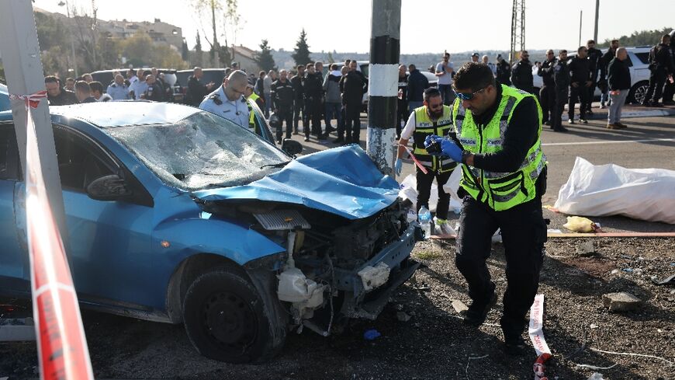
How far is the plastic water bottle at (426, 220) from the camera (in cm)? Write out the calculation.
Opposite edges: (420, 207), (431, 234)
True size ≈ 30.1 cm
Size in the image = √((431 − 420)² + (234 − 207)²) = 29 px
Focal length ≈ 590 px
Depth = focal length × true size ÷ size in the image = 590 × 30.1 ÷ 29 = 612.4 cm
